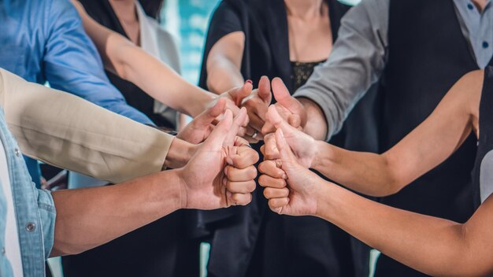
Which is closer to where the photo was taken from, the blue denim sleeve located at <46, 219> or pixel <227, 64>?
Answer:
Going with the blue denim sleeve located at <46, 219>.
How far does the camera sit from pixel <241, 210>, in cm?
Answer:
I'd estimate 174 cm.
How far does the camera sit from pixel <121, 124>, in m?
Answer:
Pixel <121, 124> sits about 1.53 m away.
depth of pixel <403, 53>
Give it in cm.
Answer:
176 cm from the camera.
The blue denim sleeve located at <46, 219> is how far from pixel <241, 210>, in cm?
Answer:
Approximately 47 cm.
